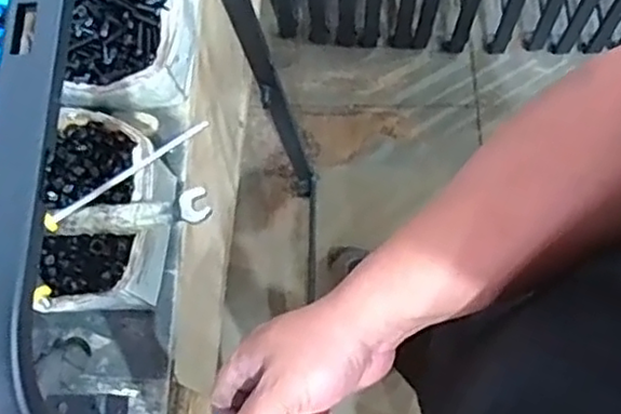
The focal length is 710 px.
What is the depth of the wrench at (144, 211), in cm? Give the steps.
Opposite edges: (60, 228), (207, 202)
Real size across the view ≈ 11.7 cm
Apparent size = √((207 - 60)² + (228 - 202)²) = 149 px
Distance from the camera = focal length · real size / apparent size = 710 · 11.7 / 149 = 55.8 cm
